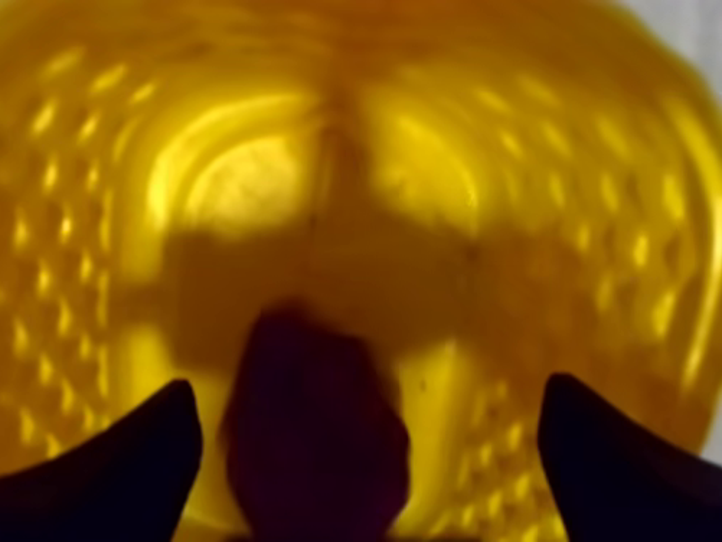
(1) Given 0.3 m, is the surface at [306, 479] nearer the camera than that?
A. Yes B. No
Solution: A
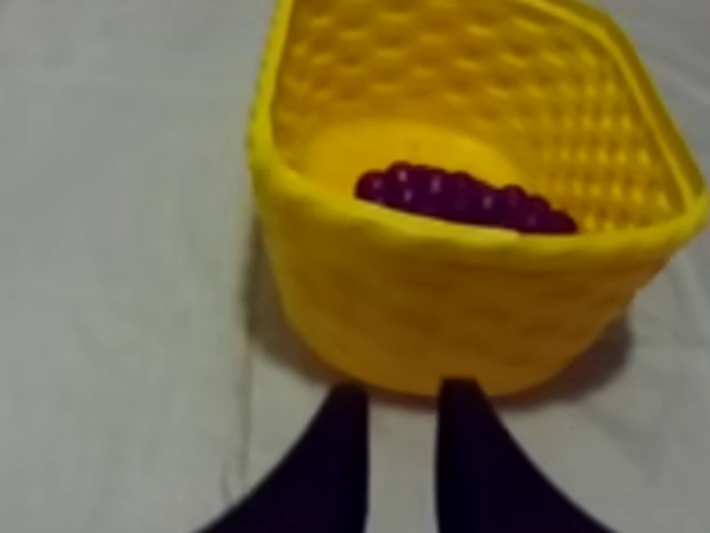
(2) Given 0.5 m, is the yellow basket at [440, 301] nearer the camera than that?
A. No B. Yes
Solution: B
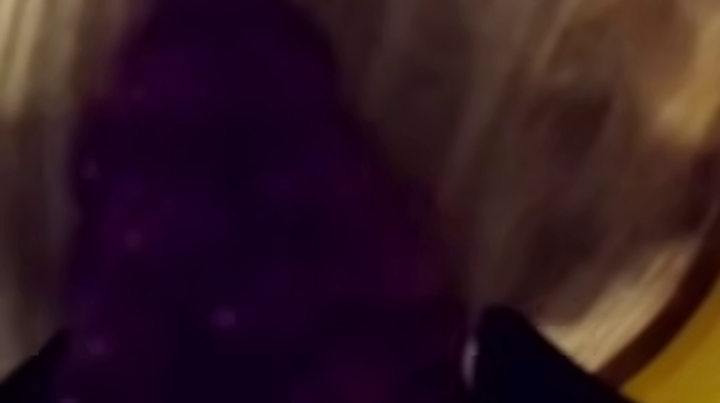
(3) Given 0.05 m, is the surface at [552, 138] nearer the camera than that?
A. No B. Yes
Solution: A
